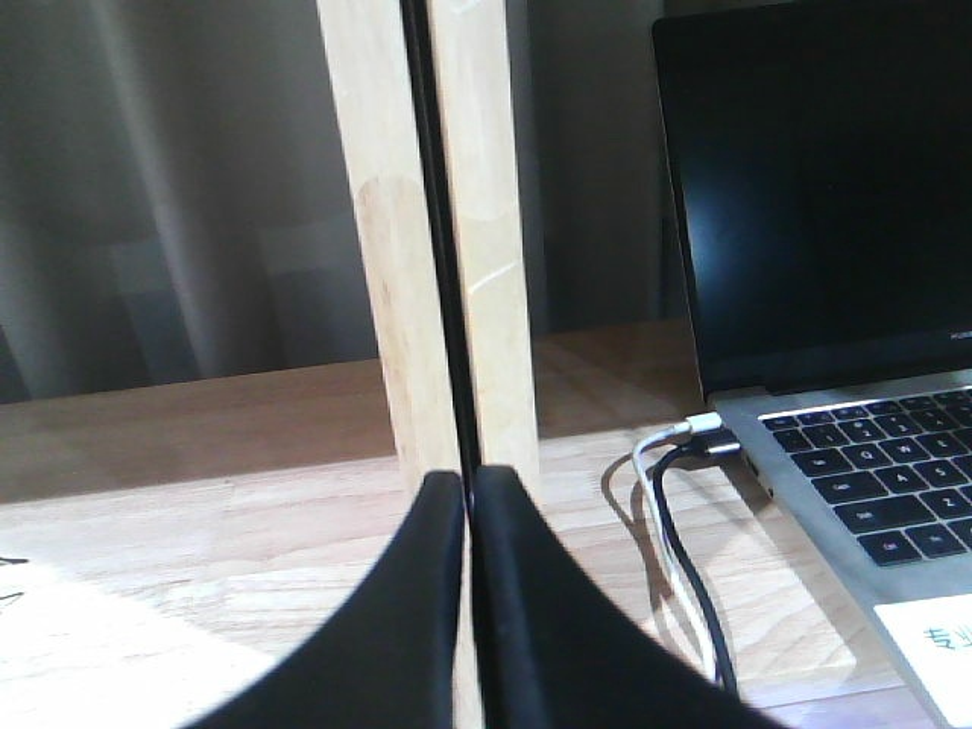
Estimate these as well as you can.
In the wrist-mounted camera's picture, how far above or below the tool's aim does the laptop at (x=817, y=114) appear?
[A] up by 29 millimeters
[B] down by 29 millimeters
Answer: A
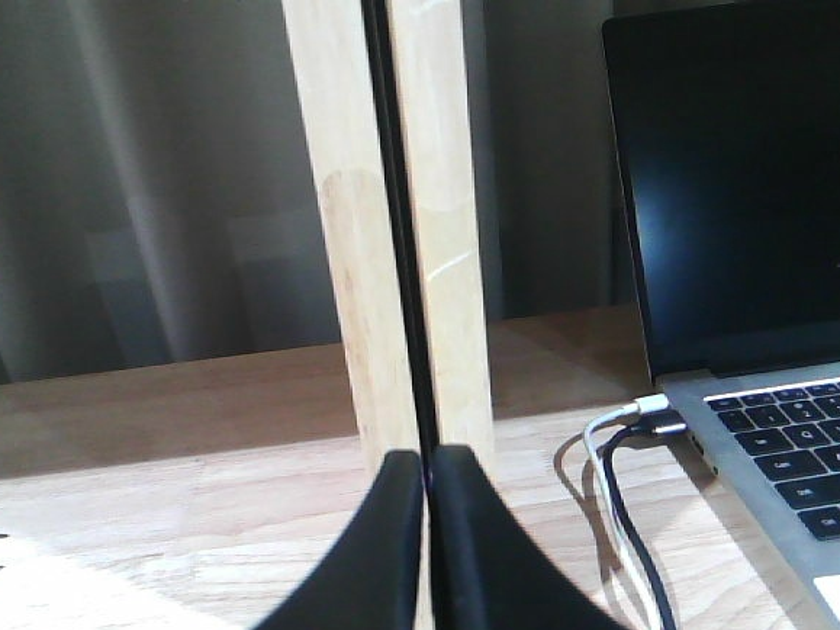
In the wrist-mounted camera's picture, how far above or below the tool's aim does the laptop at (x=760, y=112) appear?
[A] down by 27 millimeters
[B] up by 27 millimeters
Answer: B
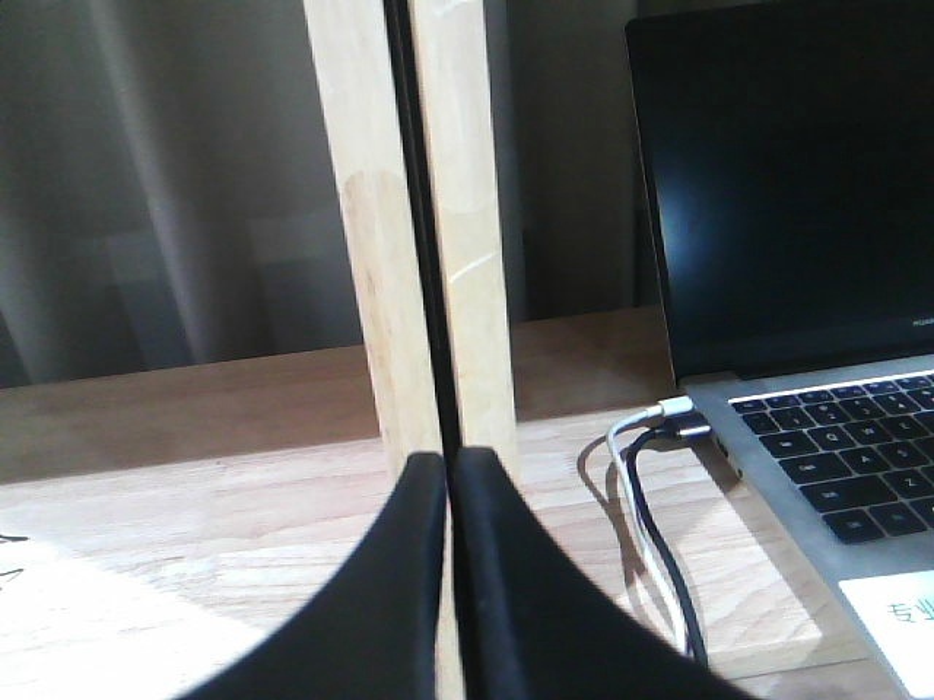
In the wrist-mounted camera's picture, how far above or below the tool's aim does the laptop at (x=785, y=113) appear?
[A] down by 27 millimeters
[B] up by 27 millimeters
Answer: B
